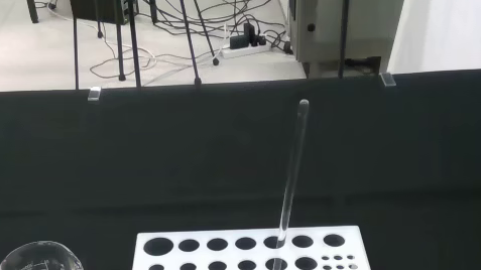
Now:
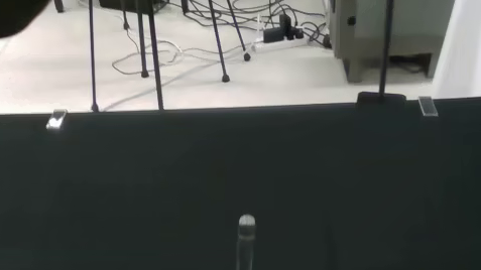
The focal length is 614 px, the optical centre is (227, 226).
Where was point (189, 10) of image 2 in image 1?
[158, 20]
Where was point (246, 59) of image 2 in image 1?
[215, 64]
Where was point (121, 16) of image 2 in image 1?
[95, 26]
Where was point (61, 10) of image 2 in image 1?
[35, 21]
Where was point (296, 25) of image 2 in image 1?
[260, 33]
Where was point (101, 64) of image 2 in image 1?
[80, 69]
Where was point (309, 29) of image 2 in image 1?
[270, 36]
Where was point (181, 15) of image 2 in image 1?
[150, 25]
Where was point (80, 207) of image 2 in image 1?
[129, 153]
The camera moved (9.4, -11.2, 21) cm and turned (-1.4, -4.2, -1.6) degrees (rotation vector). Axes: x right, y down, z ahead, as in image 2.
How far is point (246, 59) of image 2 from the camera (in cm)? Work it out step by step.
Same point in image 1: (215, 64)
Lens distortion: small
Corrected for the turn = (215, 64) rotated by (1.4, 4.2, 1.6) degrees = (265, 48)
Parallax in x = 265 - 246 = 19 px
Pixels from centre = 265 - 227 = 38 px
Depth = (focal length * move right - pixels from centre * move ahead) / parallax = (614 * 9.4 - 38 * 21) / 19 = (5771.6 - 798) / 19 = 4973.6 / 19 = 261.8 cm
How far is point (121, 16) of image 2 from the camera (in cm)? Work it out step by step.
Same point in image 1: (95, 26)
Lens distortion: small
Corrected for the turn = (95, 26) rotated by (1.4, 4.2, 1.6) degrees = (146, 9)
Parallax in x = 146 - 121 = 25 px
Pixels from centre = 146 - 227 = -81 px
Depth = (focal length * move right - pixels from centre * move ahead) / parallax = (614 * 9.4 - (-81) * 21) / 25 = (5771.6 - (-1701)) / 25 = 7472.6 / 25 = 298.9 cm
